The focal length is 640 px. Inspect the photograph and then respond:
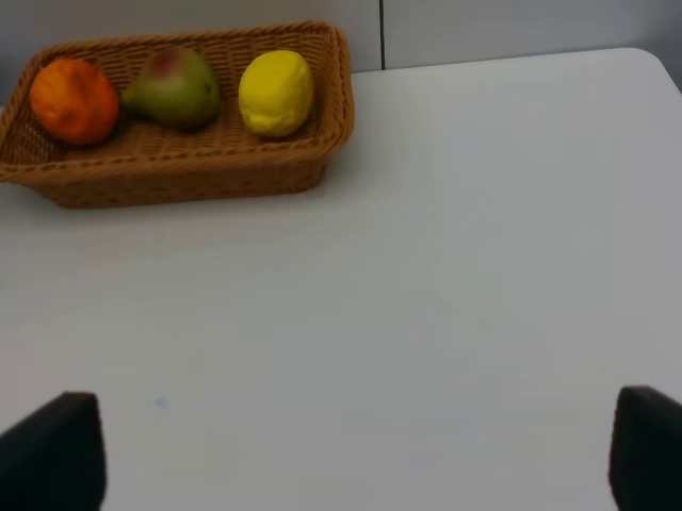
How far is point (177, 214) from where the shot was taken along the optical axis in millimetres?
550

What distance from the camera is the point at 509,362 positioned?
16.70 inches

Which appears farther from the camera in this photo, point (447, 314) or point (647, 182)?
point (647, 182)

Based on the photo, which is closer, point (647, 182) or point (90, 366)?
point (90, 366)

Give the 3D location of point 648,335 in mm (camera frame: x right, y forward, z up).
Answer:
(204, 429, -50)

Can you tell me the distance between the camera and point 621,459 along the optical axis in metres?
0.116

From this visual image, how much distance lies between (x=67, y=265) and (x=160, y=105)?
0.519ft

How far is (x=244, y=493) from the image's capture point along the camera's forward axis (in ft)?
1.248

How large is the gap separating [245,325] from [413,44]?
356 mm

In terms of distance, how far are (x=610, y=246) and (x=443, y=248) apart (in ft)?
0.401

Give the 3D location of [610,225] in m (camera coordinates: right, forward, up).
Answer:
(0.209, 0.499, 0.027)

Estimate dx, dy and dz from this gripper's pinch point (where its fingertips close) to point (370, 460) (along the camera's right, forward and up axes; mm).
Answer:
(14, 267, -90)

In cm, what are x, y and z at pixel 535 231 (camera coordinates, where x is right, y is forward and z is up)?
(15.2, 50.1, 2.2)

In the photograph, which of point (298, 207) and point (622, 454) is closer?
point (622, 454)

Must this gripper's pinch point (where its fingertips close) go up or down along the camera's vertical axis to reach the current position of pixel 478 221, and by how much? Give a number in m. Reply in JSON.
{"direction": "up", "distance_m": 0.061}

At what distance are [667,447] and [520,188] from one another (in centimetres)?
45.4

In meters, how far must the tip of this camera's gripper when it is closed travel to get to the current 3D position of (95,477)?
0.049

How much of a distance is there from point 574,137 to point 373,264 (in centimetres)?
22.8

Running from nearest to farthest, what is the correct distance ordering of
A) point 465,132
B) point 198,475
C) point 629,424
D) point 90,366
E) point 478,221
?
point 629,424 → point 198,475 → point 90,366 → point 478,221 → point 465,132

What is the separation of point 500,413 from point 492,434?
0.015 m

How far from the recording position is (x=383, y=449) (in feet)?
1.282

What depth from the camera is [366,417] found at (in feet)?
1.332

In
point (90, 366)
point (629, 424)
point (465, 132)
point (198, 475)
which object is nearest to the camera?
point (629, 424)

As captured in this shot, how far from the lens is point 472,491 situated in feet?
1.213

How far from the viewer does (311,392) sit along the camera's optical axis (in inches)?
16.60

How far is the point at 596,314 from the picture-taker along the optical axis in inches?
17.47

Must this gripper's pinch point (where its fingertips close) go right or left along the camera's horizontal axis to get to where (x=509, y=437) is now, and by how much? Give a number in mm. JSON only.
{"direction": "right", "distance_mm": 98}
